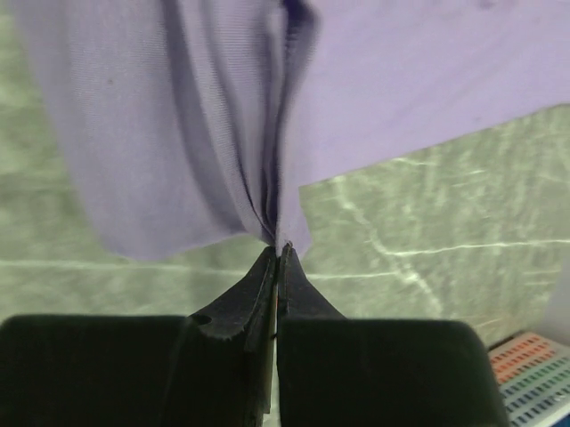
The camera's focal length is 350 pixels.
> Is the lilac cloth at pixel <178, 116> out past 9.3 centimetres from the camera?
yes
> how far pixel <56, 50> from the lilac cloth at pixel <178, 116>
about 5.2 centimetres
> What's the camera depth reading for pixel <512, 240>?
about 36.5 centimetres
